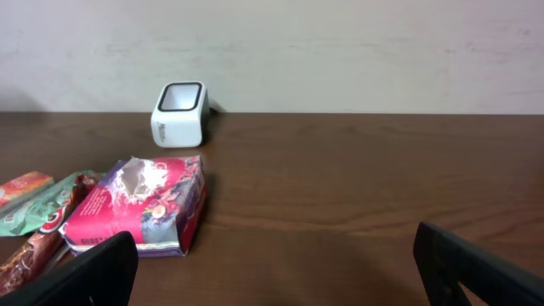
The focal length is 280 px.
Identify whether the red wrapper at pixel (x=25, y=263) is left or right of the gripper in the image.
Left, judging by the image.
From where this photo was taken, how far away is the red wrapper at pixel (x=25, y=263) (millimeters)?
Roughly 265 millimetres from the viewpoint.
In the end effector's frame, where vertically is the red wrapper at pixel (x=25, y=263) compared with the gripper's line of pointing (millimeters)?
Go 137 millimetres down.
